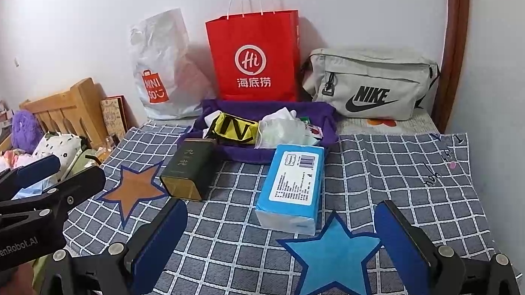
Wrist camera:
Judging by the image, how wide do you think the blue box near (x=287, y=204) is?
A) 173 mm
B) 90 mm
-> B) 90 mm
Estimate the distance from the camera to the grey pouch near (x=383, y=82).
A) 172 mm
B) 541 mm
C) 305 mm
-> B) 541 mm
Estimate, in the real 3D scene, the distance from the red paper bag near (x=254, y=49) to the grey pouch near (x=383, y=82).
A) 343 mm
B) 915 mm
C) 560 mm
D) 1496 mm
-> A) 343 mm
